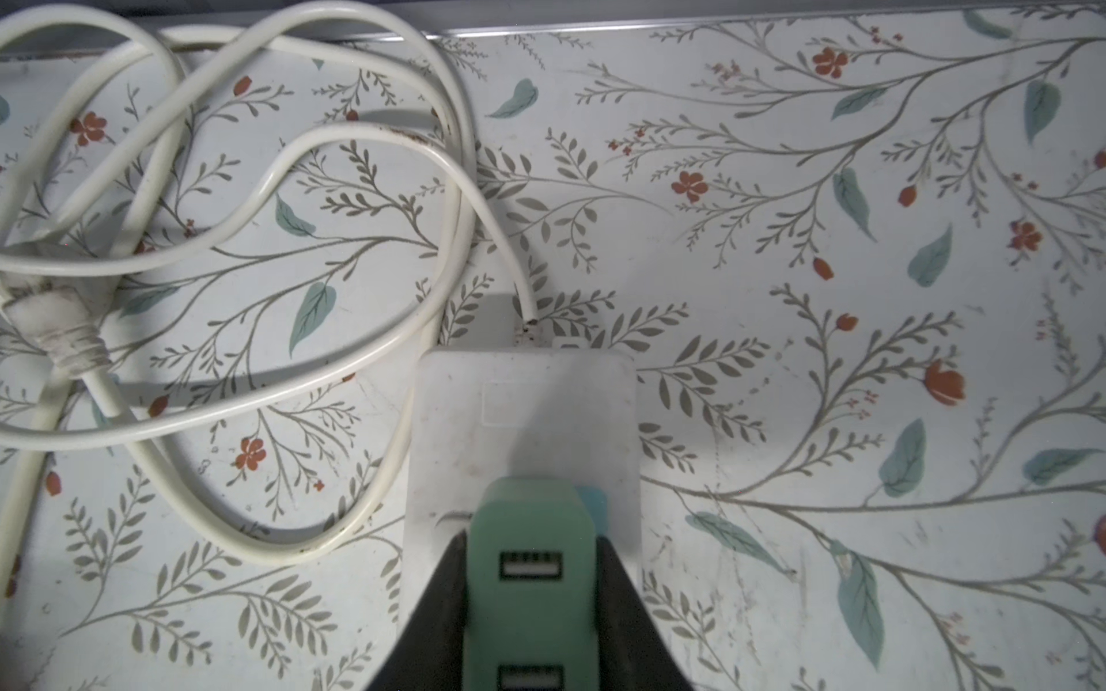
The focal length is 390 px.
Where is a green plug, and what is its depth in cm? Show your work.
Location: (531, 644)
Opposite edges: (466, 584), (595, 584)
Span in pixels = 595 - 466 = 129 px
Real span ≈ 2.6 cm
Depth = focal length × real span / span in pixels = 390 × 2.6 / 129 = 7.9 cm
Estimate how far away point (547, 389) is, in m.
0.132
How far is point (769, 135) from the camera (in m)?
0.181
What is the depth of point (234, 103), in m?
0.195
